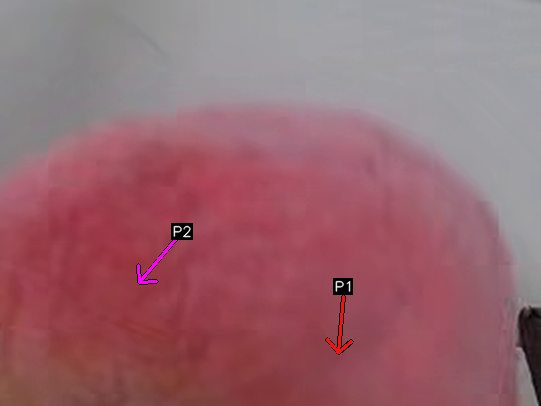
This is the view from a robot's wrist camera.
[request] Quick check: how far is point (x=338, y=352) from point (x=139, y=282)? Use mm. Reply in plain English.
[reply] The vector from point (x=338, y=352) to point (x=139, y=282) has a length of 17 mm.
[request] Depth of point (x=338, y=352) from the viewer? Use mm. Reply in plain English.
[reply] The image puts point (x=338, y=352) at a depth of 65 mm.
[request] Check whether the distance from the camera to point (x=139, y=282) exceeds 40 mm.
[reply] yes
